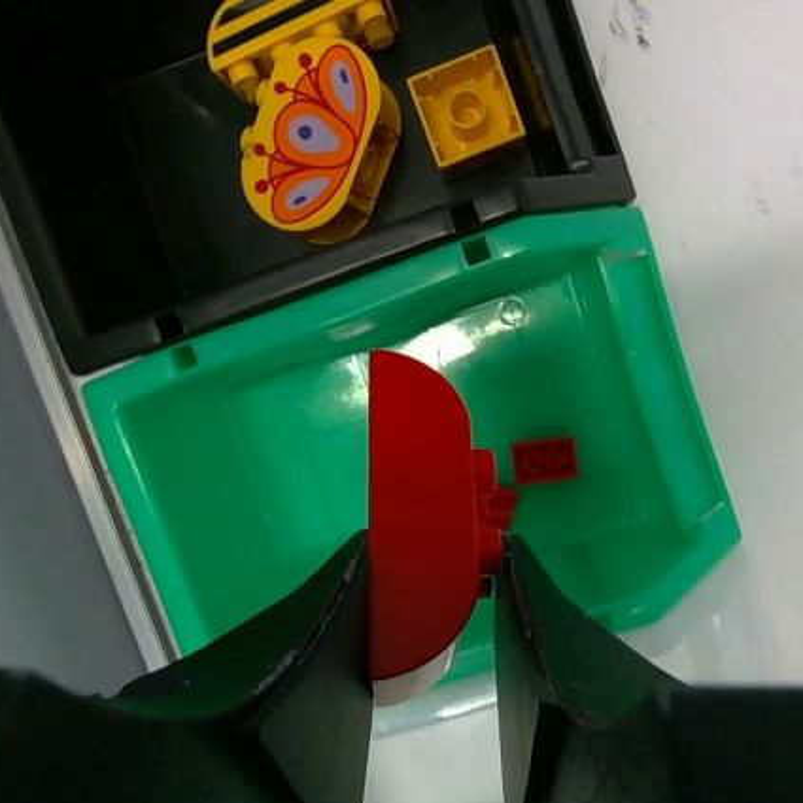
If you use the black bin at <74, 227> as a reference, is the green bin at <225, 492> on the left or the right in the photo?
right
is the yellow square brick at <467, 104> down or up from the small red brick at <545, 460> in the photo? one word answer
up
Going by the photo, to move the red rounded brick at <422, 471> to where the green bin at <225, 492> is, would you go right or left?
left
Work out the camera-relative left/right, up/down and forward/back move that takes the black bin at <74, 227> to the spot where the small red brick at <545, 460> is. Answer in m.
0.148 to the right, 0.071 down, 0.053 forward
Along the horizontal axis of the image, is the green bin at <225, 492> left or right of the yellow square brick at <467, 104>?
left
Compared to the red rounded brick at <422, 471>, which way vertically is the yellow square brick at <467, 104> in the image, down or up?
up
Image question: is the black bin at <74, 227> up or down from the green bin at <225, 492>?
up
